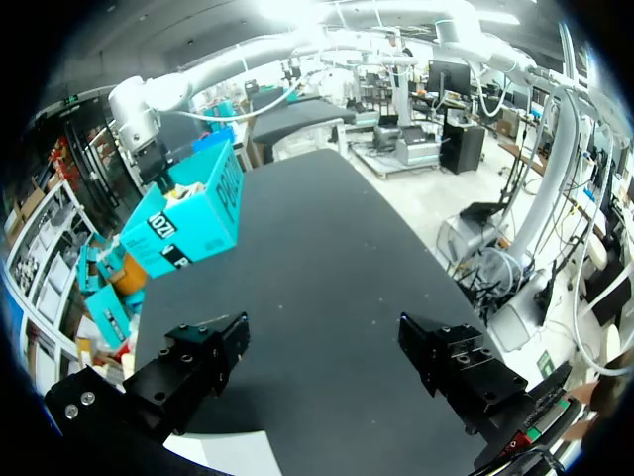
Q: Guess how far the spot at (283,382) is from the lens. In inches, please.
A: 9.8 in
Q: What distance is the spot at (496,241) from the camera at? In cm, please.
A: 92.9 cm
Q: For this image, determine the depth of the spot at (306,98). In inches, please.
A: 83.6 in
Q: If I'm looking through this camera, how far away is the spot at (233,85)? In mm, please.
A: 3381 mm
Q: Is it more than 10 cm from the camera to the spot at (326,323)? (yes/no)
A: Yes
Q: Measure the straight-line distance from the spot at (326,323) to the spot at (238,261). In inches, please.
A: 9.4 in
